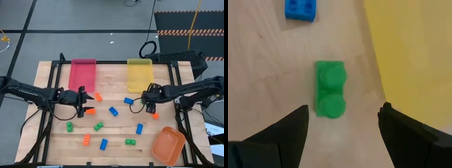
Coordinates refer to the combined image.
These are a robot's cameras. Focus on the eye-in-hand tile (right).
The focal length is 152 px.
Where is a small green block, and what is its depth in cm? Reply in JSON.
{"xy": [329, 88], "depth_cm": 16.1}
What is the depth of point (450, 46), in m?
0.215
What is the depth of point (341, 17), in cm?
17.5
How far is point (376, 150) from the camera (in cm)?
20.4
